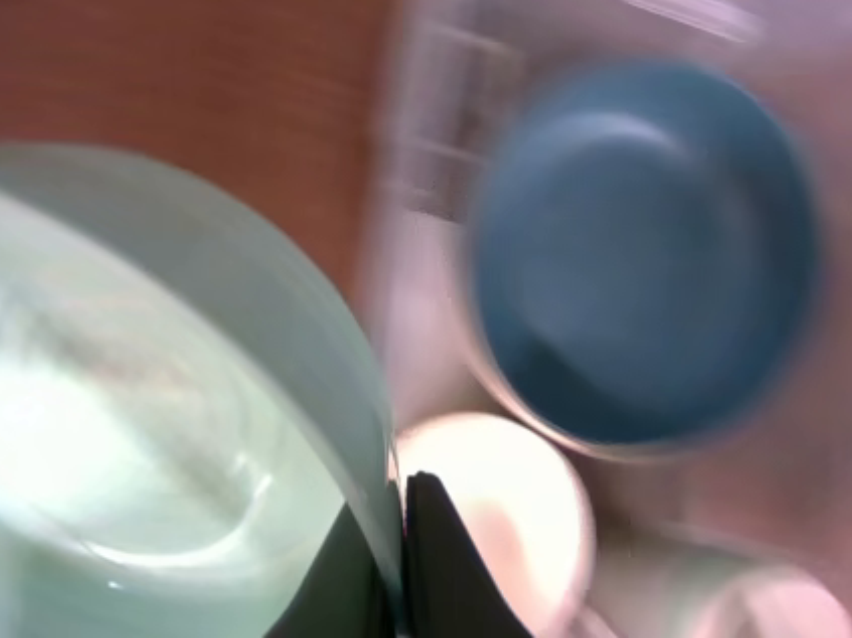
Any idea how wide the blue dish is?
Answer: 18.8 centimeters
